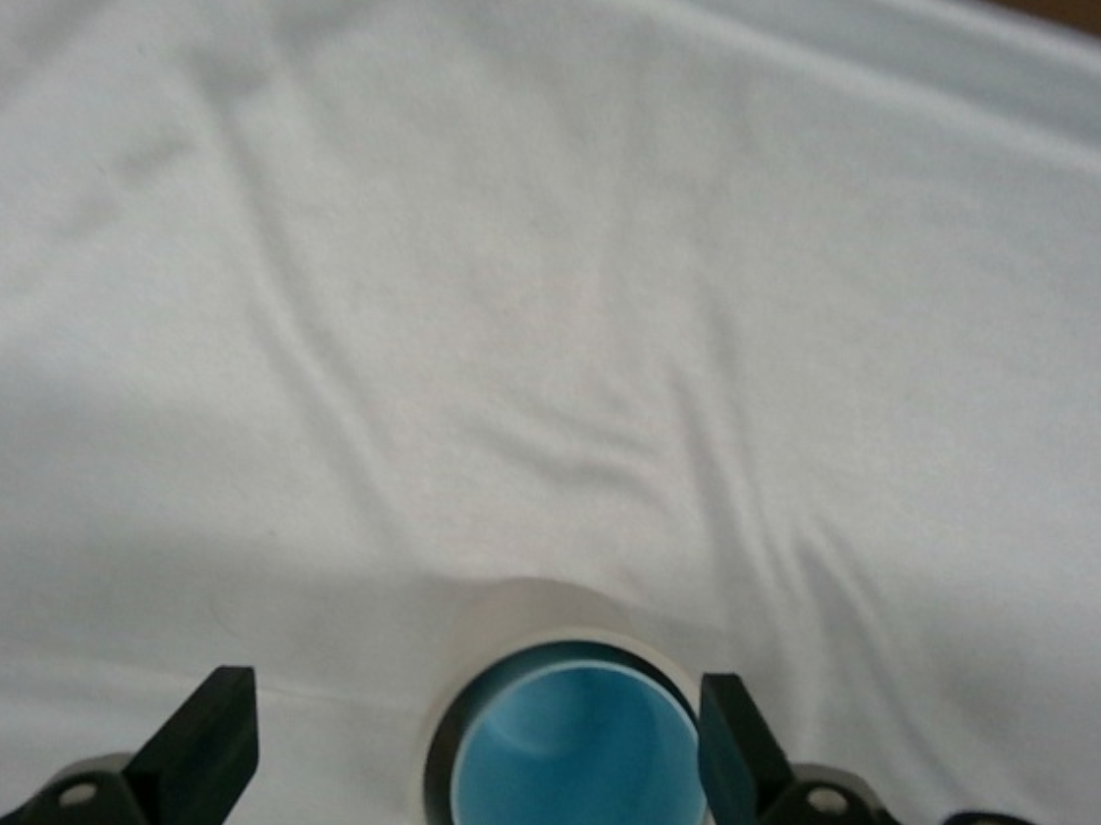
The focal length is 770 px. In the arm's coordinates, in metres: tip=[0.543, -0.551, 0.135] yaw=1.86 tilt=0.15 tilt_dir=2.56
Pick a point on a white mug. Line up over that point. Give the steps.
White mug: pixel (542, 609)
Where the gripper would land: (463, 580)
Gap right in the picture ≈ 0.031 m
Gap up in the picture ≈ -0.011 m
Picture right, in the arm's axes = (cos(yaw), sin(yaw)) = (cos(1.86), sin(1.86)) = (-0.285, 0.958)
Picture up, in the arm's axes = (-sin(yaw), cos(yaw)) = (-0.958, -0.285)
Move = gap right × picture right + gap up × picture up = 0.031 × (-0.285, 0.958) + (-0.011) × (-0.958, -0.285) = (0.002, 0.033) m
Target = tip + move = (0.543, -0.551) + (0.002, 0.033) = (0.545, -0.518) m
Length of the move = √(0.002² + 0.033²) = 0.033 m
Lined up to begin with (within 0.02 m)? 0.033 ≥ 0.02, so no
